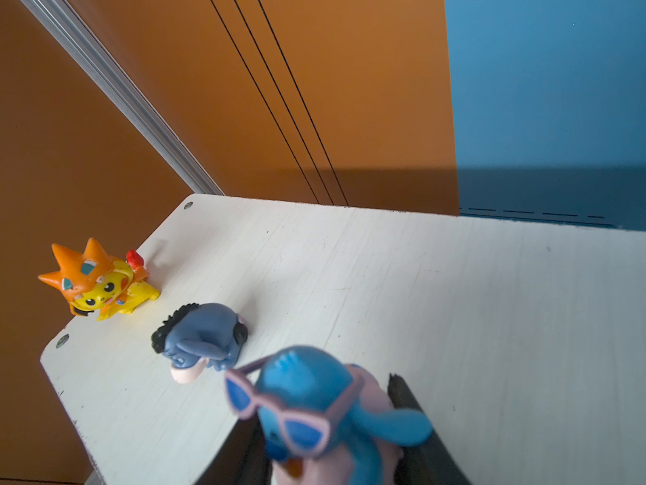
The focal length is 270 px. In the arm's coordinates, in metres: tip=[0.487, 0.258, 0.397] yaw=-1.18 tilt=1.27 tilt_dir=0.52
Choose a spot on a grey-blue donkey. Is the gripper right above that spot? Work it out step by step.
Grey-blue donkey: pixel (202, 336)
Going straight down, the gripper lands at: (330, 390)
Gap right in the picture ≈ -0.076 m
Gap up in the picture ≈ 0.036 m
Picture right, in the arm's axes = (cos(yaw), sin(yaw)) = (cos(-1.18), sin(-1.18)) = (0.381, -0.925)
Picture up, in the arm's axes = (-sin(yaw), cos(yaw)) = (0.925, 0.381)
Move = gap right × picture right + gap up × picture up = -0.076 × (0.381, -0.925) + 0.036 × (0.925, 0.381) = (0.004, 0.084) m
Goal = tip + move = (0.487, 0.258) + (0.004, 0.084) = (0.491, 0.342) m
Length of the move = √(0.004² + 0.084²) = 0.084 m
Lined up (within 0.02 m)? 0.084 ≥ 0.02, so no
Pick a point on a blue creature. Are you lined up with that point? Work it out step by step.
Blue creature: pixel (307, 399)
Going straight down, the gripper lands at: (330, 390)
Gap right in the picture ≈ 0.008 m (measured in the arm's xy plane; from this camera angle, the point appears left of the landing spot)
Gap up in the picture ≈ -0.011 m
Picture right, in the arm's axes = (cos(yaw), sin(yaw)) = (cos(-1.18), sin(-1.18)) = (0.381, -0.925)
Picture up, in the arm's axes = (-sin(yaw), cos(yaw)) = (0.925, 0.381)
Move = gap right × picture right + gap up × picture up = 0.008 × (0.381, -0.925) + (-0.011) × (0.925, 0.381) = (-0.007, -0.012) m
Goal = tip + move = (0.487, 0.258) + (-0.007, -0.012) = (0.480, 0.246) m
Length of the move = √((-0.007)² + (-0.012)²) = 0.014 m
Lined up (within 0.02 m)? 0.014 < 0.02, so yes
